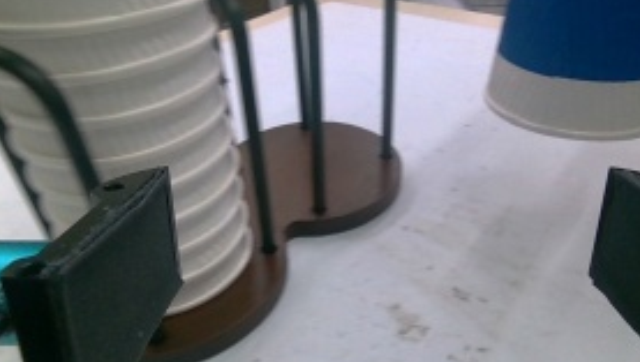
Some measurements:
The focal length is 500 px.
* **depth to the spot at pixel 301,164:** 0.299 metres
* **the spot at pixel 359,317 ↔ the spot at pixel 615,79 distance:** 0.142 metres
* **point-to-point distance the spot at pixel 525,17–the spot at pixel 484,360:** 0.141 metres
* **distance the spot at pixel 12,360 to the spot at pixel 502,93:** 0.235 metres
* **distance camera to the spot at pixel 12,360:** 0.206 metres
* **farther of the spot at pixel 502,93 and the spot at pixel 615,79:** The spot at pixel 502,93
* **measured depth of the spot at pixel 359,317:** 0.217 metres
